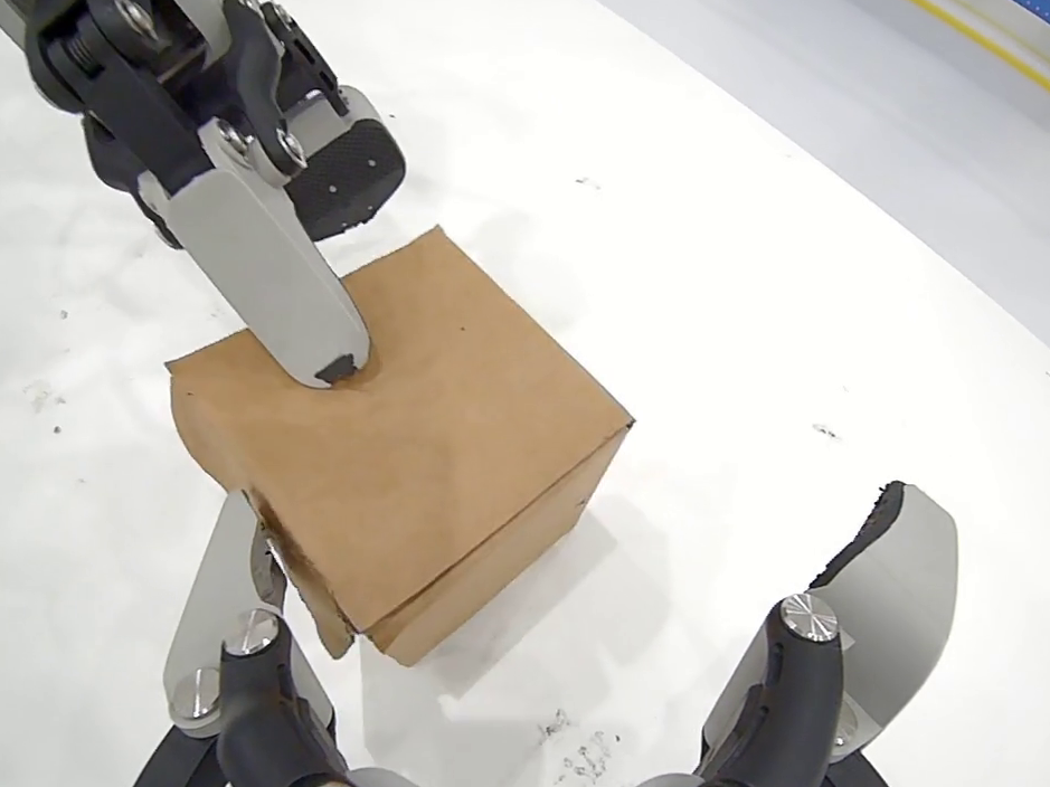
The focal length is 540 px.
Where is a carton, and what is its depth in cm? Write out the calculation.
Pixel: (397, 445)
Endpoints: (270, 529), (547, 333)
Size in pixels = √((547 − 270)² + (529 − 333)²) = 339 px
Real size ≈ 7.9 cm
Distance = focal length × real size / size in pixels = 540 × 7.9 / 339 = 12.6 cm
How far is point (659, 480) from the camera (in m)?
0.217
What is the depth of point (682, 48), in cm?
154.8
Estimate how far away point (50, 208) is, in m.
0.246
